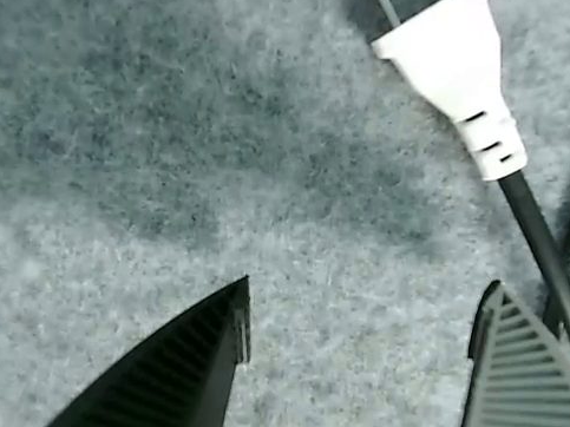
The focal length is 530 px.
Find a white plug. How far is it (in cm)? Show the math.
Pixel: (445, 48)
Edges: (428, 8), (523, 166)
Size in the image = √((523 - 428)² + (166 - 8)²) = 184 px
Physical size ≈ 3.9 cm
Distance = focal length × physical size / size in the image = 530 × 3.9 / 184 = 11.2 cm
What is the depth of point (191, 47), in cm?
11.6
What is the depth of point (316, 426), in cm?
15.4
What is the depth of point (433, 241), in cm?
13.2
